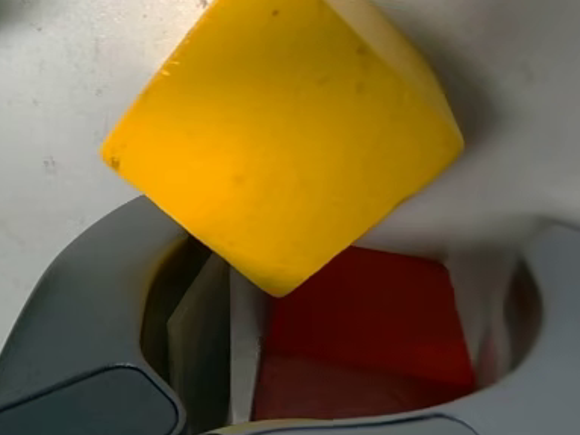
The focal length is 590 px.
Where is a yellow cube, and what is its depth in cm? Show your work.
Location: (294, 118)
Edge pixels: (189, 32), (388, 212)
Size in the image = √((388 - 189)² + (212 - 32)²) = 268 px
Real size ≈ 3.7 cm
Distance from the camera = focal length · real size / size in the image = 590 · 3.7 / 268 = 8.1 cm
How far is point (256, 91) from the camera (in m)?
0.079
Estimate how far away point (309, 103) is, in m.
0.079
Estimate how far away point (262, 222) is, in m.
0.088
